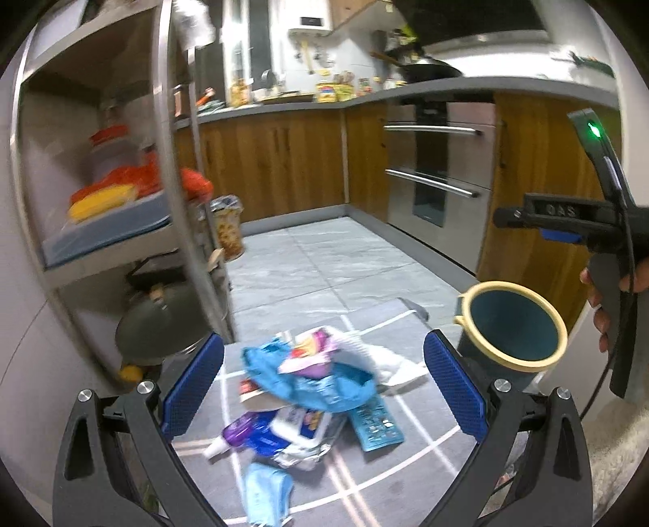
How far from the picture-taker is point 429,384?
33.3cm

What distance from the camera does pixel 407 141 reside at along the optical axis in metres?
0.951

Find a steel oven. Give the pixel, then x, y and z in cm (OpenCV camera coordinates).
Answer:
(441, 170), at (45.9, -36.3, 82.3)

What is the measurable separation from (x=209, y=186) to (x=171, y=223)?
0.283m

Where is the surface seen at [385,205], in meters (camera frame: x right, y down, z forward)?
(0.339, -0.318, 1.260)

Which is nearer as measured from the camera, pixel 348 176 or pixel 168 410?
pixel 168 410

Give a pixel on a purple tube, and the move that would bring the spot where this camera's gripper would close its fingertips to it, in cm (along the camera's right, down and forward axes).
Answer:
[239,436], offset (-10.5, 18.5, 12.3)

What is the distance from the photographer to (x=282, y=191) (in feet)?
4.928

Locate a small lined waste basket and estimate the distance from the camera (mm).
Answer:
(227,231), 1203 mm

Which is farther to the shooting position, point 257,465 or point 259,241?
point 259,241

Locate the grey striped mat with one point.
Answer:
(385,478)

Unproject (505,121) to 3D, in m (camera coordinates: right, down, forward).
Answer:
(0.541, -0.424, 0.488)

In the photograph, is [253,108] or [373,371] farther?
[253,108]

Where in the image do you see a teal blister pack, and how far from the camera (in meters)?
(375,424), 0.269 meters

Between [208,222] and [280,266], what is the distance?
0.429 metres

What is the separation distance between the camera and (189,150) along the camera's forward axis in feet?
3.847

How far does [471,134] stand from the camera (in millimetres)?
598

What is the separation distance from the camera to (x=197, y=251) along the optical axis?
1.250 feet

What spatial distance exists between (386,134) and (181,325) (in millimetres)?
1156

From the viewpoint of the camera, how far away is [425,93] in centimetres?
72.6

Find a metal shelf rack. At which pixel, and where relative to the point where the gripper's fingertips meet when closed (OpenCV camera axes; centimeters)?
(116, 255), offset (-33.6, -5.2, 17.6)

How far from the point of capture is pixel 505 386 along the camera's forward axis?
6.1 centimetres

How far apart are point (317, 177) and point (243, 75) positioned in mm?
1217
